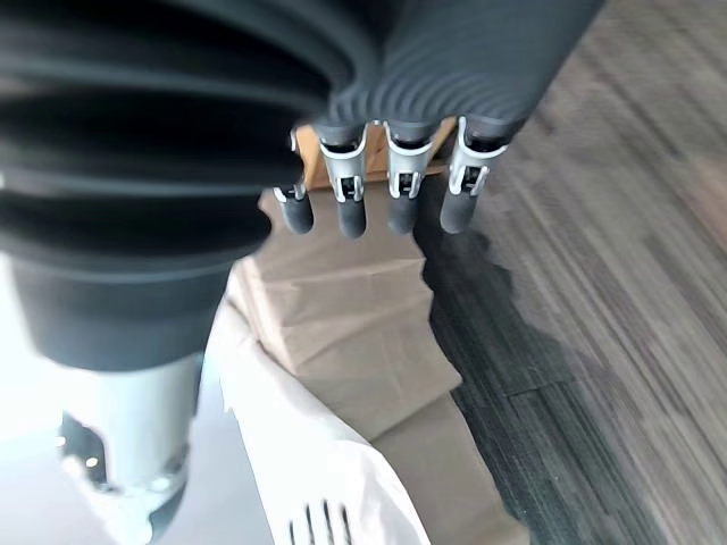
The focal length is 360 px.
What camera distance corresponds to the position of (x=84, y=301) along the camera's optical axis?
7.7cm

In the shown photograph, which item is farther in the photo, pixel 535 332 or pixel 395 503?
pixel 535 332

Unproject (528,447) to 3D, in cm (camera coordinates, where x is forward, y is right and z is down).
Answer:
(93.6, 47.1, 40.9)

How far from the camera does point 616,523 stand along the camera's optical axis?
2.546ft

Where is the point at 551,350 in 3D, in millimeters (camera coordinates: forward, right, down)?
(820, 465, 136)

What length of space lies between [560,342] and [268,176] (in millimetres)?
886

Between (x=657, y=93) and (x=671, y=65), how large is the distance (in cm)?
4.1

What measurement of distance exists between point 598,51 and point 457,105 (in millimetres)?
756

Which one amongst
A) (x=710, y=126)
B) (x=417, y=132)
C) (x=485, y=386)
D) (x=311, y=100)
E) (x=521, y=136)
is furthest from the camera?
(x=485, y=386)

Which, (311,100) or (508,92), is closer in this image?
(311,100)

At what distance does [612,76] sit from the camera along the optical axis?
1.997 ft

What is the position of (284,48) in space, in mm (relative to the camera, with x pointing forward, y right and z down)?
(55, -10, -37)

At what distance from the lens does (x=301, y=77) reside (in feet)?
0.201

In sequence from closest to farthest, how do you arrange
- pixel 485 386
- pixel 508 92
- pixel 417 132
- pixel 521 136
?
1. pixel 508 92
2. pixel 417 132
3. pixel 521 136
4. pixel 485 386

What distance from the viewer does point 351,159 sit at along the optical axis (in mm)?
147

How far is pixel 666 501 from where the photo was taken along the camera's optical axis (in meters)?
0.680

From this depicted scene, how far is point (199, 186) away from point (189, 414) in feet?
0.326

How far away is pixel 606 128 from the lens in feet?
2.082

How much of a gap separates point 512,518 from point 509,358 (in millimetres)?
368

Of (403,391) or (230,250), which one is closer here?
(230,250)

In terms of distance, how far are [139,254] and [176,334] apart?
0.033 meters

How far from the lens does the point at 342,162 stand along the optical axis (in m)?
0.148

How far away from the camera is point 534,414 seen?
0.898 metres
